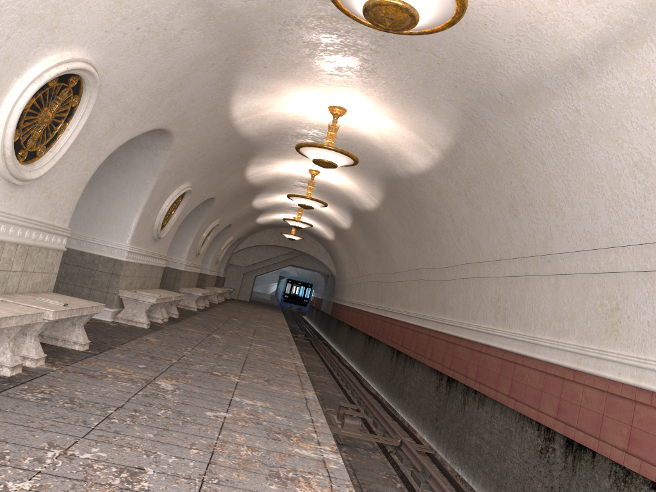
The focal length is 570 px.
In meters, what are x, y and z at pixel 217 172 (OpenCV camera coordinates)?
(-2.27, -1.50, 11.66)

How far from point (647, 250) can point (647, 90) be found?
4.60ft

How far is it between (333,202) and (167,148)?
29.0 feet

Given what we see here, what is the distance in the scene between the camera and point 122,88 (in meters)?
5.72

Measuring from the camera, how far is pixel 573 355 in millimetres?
5931

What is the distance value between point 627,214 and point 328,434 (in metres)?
3.28

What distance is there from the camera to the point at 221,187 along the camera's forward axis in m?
13.2

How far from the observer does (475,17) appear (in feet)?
17.0

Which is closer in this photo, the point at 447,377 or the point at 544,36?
the point at 544,36

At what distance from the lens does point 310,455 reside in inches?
159

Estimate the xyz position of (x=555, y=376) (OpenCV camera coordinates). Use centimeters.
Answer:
(249, 143, 623)

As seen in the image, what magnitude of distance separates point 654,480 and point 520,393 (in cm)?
250

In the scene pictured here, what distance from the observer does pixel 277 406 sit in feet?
17.9

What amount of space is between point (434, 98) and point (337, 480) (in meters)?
4.98

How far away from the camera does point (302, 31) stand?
20.5ft

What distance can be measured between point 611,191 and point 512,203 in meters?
2.02

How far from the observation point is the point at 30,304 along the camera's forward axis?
4803 mm

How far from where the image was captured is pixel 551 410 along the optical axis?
6131mm

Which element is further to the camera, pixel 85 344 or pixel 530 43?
pixel 85 344

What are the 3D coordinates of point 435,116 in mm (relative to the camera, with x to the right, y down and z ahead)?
(1424, -1711, 7492)

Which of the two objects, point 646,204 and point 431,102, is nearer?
point 646,204

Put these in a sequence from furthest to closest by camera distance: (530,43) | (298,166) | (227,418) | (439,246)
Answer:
(298,166), (439,246), (530,43), (227,418)

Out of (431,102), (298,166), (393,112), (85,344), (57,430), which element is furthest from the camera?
(298,166)
